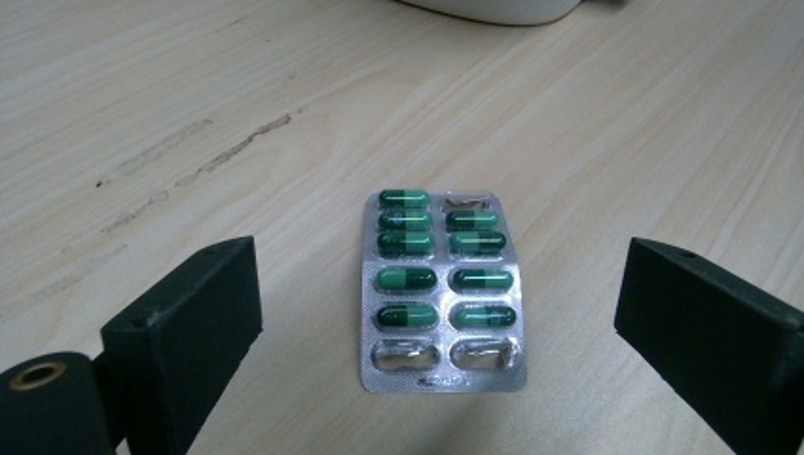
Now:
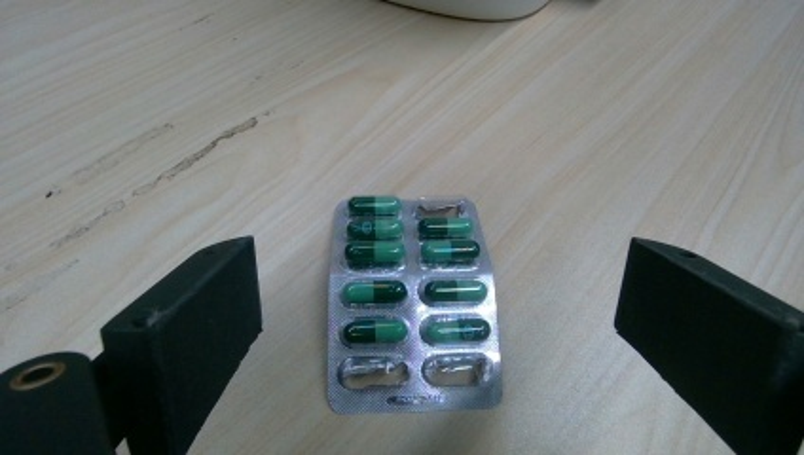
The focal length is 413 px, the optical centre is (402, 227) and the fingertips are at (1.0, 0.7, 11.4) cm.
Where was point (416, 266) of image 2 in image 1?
[445, 256]
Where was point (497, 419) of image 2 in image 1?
[522, 403]
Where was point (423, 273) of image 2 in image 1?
[452, 263]
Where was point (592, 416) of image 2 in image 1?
[613, 401]
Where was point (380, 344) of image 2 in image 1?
[411, 327]
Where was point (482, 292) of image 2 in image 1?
[508, 281]
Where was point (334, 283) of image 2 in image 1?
[368, 270]
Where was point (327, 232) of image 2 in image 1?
[359, 222]
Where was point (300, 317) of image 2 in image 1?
[334, 302]
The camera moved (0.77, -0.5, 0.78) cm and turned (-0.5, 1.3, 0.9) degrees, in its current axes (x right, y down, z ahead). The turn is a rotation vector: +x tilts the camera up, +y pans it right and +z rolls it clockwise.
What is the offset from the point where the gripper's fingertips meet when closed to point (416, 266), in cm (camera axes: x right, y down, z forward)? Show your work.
Same point in image 1: (445, 256)
Lens distortion: small
With the camera's turn undone = (445, 256) rotated by (0.5, -1.3, -0.9) degrees = (436, 252)
Shift in x = 436 - 416 = 20 px
Pixels from centre = 436 - 402 = 34 px
Depth = (focal length × move right - pixels from centre × move ahead) / shift = (413 × 0.77 - 34 × 0.78) / 20 = (318.01 - 26.52) / 20 = 291.49 / 20 = 14.6 cm
Right of the camera = (x - centre x) × depth / focal length = (416 - 402) × 14.6 / 413 = 0.5 cm
Down from the camera = (y - centre y) × depth / focal length = (266 - 227) × 14.6 / 413 = 1.4 cm
Offset = (right, down, depth) - fingertips = (0.5, 1.4, 14.6) - (1.0, 0.7, 11.4) = (-0.5, 0.7, 3.2) cm
Between the fingers? no
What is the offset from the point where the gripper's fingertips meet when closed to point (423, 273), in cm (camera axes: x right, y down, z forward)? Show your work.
Same point in image 1: (452, 263)
Lens distortion: small
With the camera's turn undone = (452, 263) rotated by (0.5, -1.3, -0.9) degrees = (443, 259)
Shift in x = 443 - 423 = 20 px
Pixels from centre = 443 - 402 = 41 px
Depth = (focal length × move right - pixels from centre × move ahead) / shift = (413 × 0.77 - 41 × 0.78) / 20 = (318.01 - 31.98) / 20 = 286.03 / 20 = 14.3 cm
Right of the camera = (x - centre x) × depth / focal length = (423 - 402) × 14.3 / 413 = 0.7 cm
Down from the camera = (y - centre y) × depth / focal length = (273 - 227) × 14.3 / 413 = 1.6 cm
Offset = (right, down, depth) - fingertips = (0.7, 1.6, 14.3) - (1.0, 0.7, 11.4) = (-0.3, 0.9, 2.9) cm
Between the fingers? no
